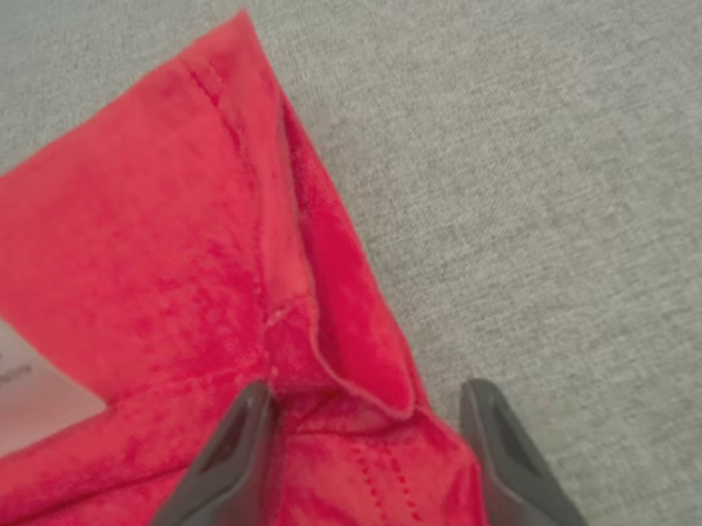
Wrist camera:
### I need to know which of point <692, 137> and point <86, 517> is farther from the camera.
Point <692, 137>

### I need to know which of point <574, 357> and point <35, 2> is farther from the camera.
Point <35, 2>

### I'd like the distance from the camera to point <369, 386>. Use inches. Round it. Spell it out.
Four inches

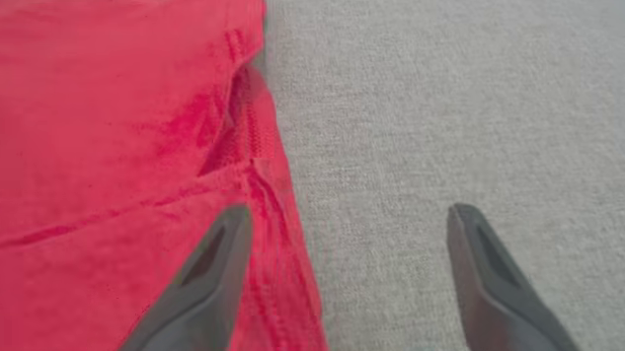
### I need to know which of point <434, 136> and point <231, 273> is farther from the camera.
Point <434, 136>

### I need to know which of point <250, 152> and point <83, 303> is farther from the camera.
Point <250, 152>

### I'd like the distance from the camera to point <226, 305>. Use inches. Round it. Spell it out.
Three inches

